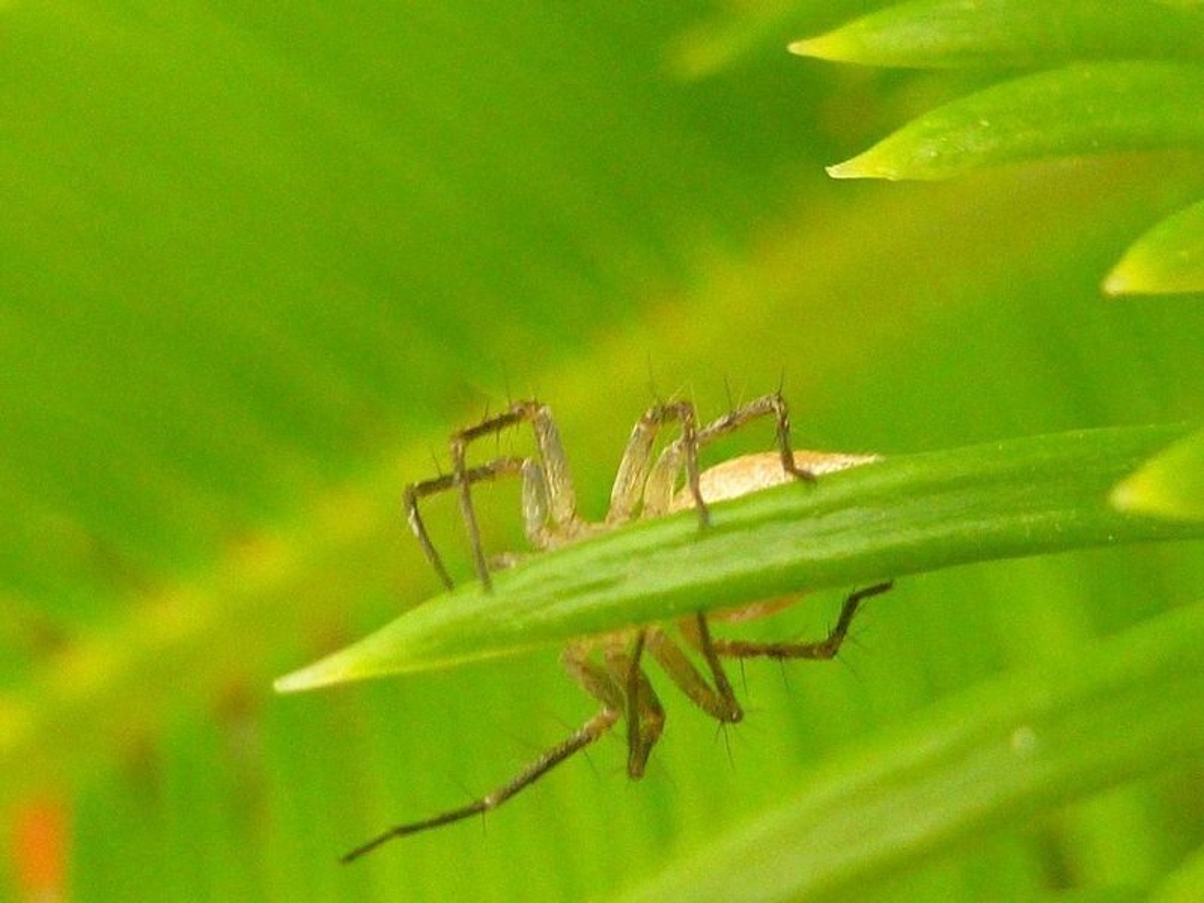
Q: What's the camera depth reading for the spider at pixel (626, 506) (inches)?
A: 2.7 in
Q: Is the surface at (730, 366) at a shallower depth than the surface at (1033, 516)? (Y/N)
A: N
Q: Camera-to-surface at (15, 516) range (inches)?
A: 3.0 in
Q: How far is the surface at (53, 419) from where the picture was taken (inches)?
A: 3.0 in
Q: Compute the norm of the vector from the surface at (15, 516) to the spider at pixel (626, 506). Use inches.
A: 0.8 in
